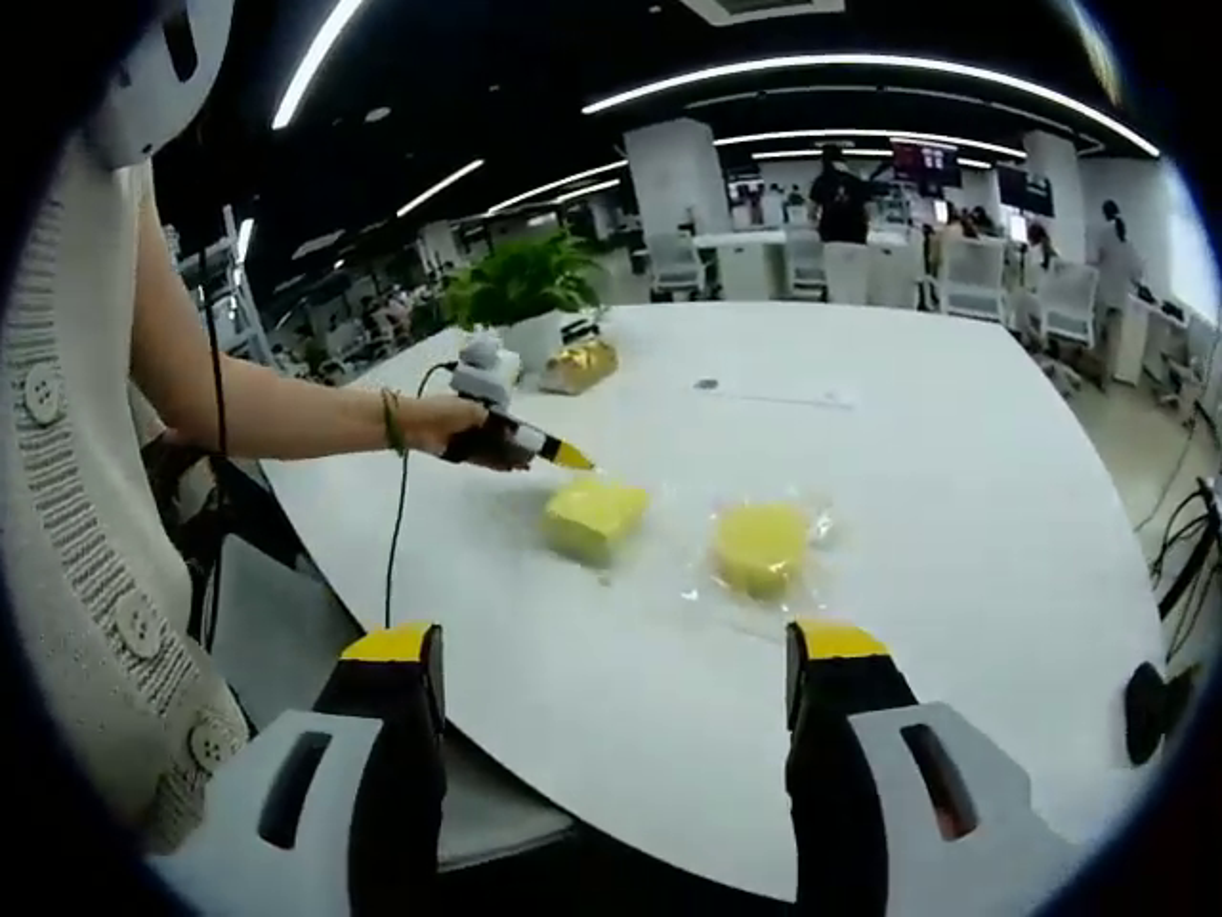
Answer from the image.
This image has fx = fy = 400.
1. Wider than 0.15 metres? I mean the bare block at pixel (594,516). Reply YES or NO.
NO
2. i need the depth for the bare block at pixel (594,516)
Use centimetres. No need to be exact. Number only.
38
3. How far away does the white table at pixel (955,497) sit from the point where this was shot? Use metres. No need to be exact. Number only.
0.32
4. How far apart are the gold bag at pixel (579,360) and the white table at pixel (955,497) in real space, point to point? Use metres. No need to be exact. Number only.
0.65
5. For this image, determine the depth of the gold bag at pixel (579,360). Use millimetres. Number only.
746
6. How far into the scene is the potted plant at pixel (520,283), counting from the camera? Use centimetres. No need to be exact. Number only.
78
